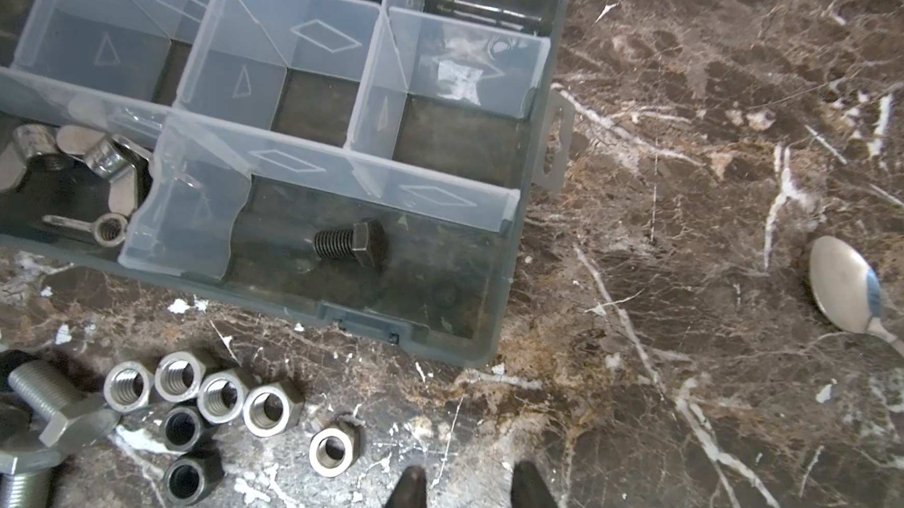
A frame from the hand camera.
### If the dark screw at (351, 243) is pushed straight away from the spoon at (852, 295), which way does the dark screw at (351, 243) slide in the image, left or right? Answer in JSON.
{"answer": "left"}

### If the spoon at (852, 295) and the dark screw at (351, 243) swapped places, which way would the spoon at (852, 295) have to move across the image, left or right? Answer in JSON.
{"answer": "left"}

